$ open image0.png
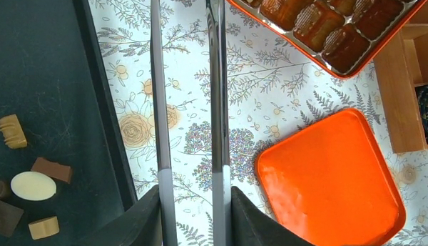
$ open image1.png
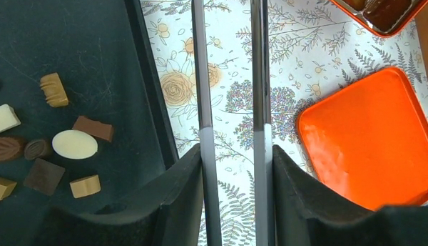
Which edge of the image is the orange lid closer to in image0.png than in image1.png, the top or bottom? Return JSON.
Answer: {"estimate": "bottom"}
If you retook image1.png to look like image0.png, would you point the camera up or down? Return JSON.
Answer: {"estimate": "up"}
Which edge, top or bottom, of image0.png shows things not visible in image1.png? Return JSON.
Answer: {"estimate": "top"}
